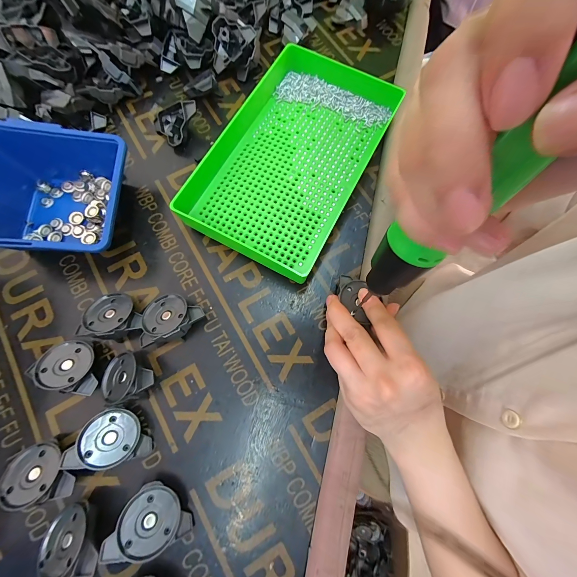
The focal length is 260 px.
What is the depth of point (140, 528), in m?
0.191
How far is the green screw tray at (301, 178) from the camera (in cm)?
28.0
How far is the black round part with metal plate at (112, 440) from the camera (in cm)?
21.4
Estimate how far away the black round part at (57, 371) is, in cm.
22.8
